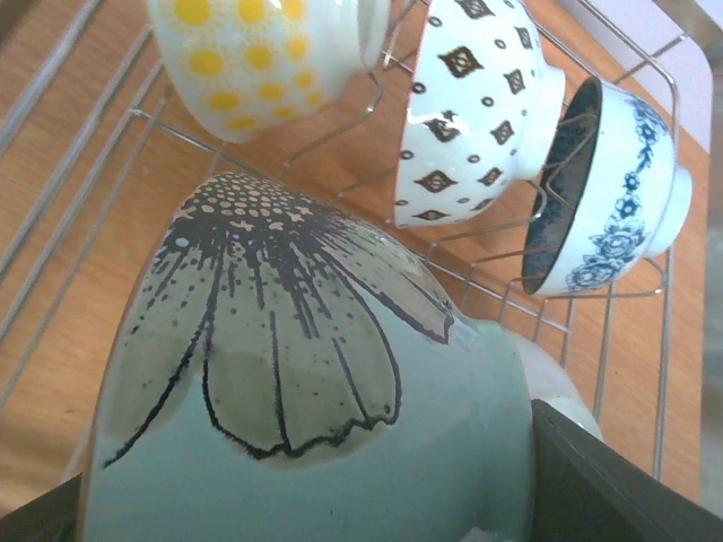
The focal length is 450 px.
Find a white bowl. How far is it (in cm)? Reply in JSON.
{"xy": [626, 189], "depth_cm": 18.4}
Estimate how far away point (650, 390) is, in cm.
35.3
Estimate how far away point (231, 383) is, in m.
0.06
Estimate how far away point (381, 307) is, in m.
0.08
